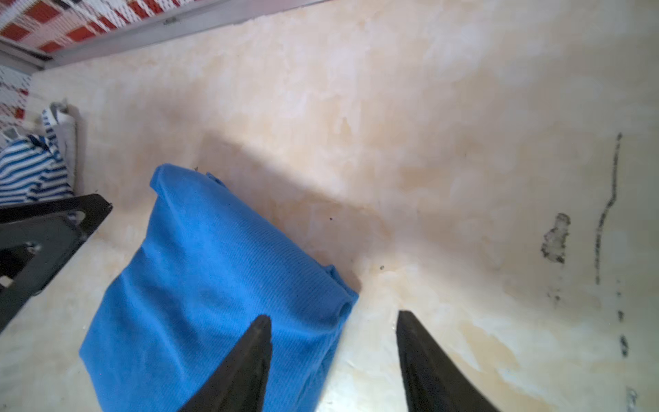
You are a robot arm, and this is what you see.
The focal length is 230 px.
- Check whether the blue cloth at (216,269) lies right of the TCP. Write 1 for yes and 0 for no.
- 0
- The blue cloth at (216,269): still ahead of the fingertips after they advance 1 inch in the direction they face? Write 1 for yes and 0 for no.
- 1
